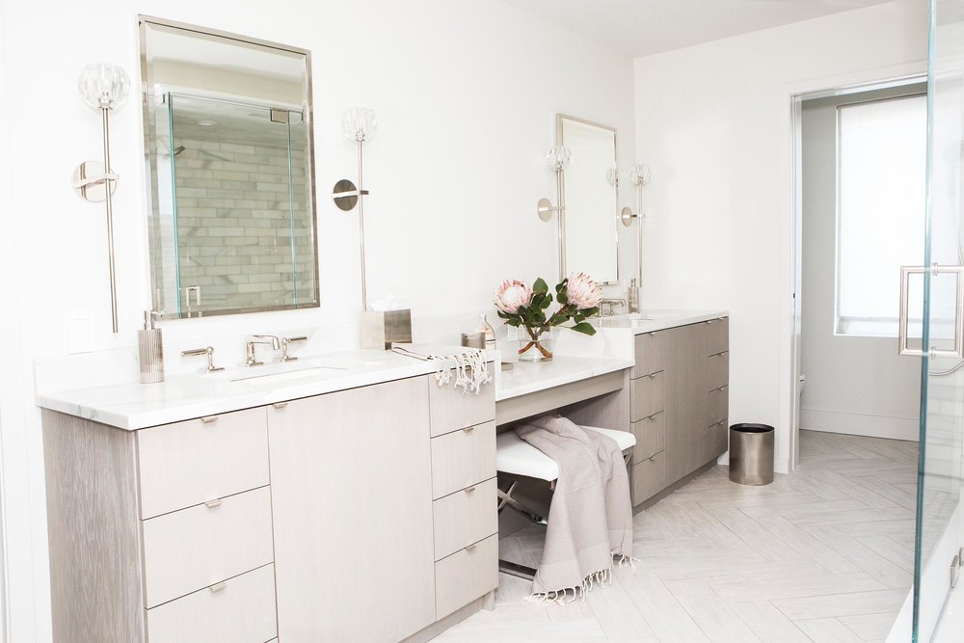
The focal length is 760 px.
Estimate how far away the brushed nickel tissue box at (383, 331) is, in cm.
261.7
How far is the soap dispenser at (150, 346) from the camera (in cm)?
200.4
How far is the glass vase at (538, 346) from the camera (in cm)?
330.1
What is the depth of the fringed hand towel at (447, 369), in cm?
235.7
